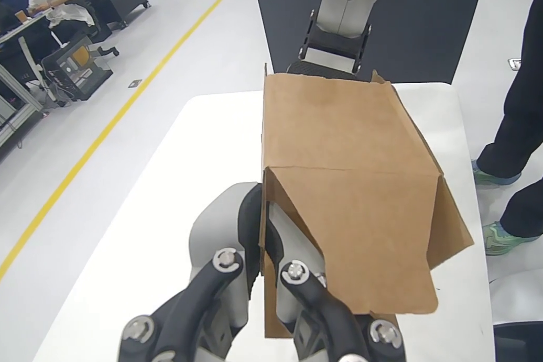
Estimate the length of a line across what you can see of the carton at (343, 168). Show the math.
True size ≈ 14.2 cm
Edges: (287, 74), (429, 312)
Size in the image = √((429 − 287)² + (312 − 74)²) = 277 px
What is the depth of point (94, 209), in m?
1.498
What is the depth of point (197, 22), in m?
2.845
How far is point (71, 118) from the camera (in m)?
2.292
